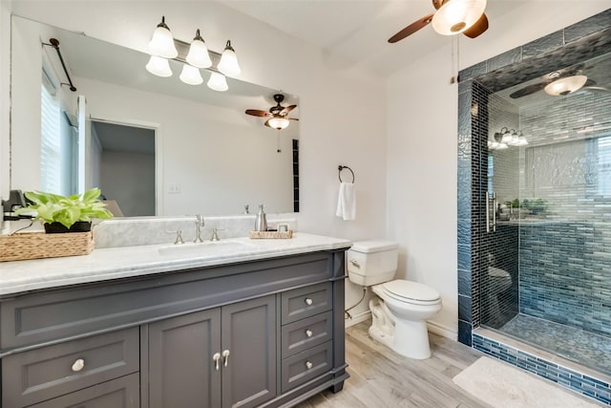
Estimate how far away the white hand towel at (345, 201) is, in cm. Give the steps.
Edges: (347, 182), (345, 220)
Real size: about 33.8 cm
Size in the image = sqrt((347 - 345)^2 + (220 - 182)^2) = 38 px
Focal length: about 250 px
Depth = focal length * real size / size in the image = 250 * 33.8 / 38 = 222.4 cm
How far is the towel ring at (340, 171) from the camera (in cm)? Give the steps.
Edges: (341, 164), (341, 182)
Real size: about 16.0 cm
Size in the image = 182 - 164 = 18 px
Depth = focal length * real size / size in the image = 250 * 16.0 / 18 = 222.2 cm
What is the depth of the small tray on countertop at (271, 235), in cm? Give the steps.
Edges: (249, 235), (292, 234)
Real size: about 29.1 cm
Size in the image = sqrt((292 - 249)^2 + (235 - 234)^2) = 43 px
Depth = focal length * real size / size in the image = 250 * 29.1 / 43 = 169.2 cm
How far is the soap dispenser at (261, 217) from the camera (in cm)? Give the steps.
Edges: (261, 204), (260, 231)
Real size: about 19.4 cm
Size in the image = sqrt((261 - 260)^2 + (231 - 204)^2) = 27 px
Depth = focal length * real size / size in the image = 250 * 19.4 / 27 = 179.6 cm
